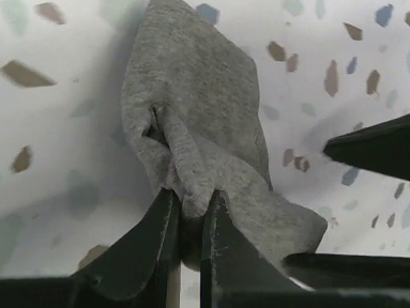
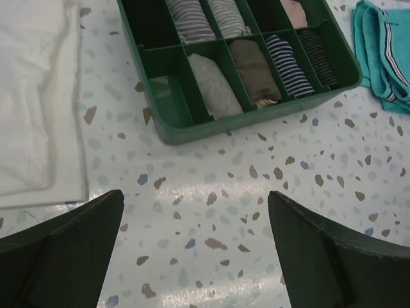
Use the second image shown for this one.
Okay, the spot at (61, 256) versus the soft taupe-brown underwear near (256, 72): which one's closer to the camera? It's the spot at (61, 256).
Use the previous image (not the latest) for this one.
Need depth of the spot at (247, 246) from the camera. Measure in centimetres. Roughly 9.5 centimetres.
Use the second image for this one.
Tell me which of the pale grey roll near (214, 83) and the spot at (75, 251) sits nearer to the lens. I'd say the spot at (75, 251).
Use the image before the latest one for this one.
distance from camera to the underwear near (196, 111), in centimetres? About 17.3 centimetres.
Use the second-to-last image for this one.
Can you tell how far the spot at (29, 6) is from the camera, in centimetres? It's roughly 14.5 centimetres from the lens.
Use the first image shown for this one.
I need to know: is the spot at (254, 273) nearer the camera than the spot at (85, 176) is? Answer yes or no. yes
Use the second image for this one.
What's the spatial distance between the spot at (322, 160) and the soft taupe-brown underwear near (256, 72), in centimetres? Somewhere around 18.0 centimetres.
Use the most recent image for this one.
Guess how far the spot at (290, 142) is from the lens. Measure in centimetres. Maybe 39.6 centimetres.
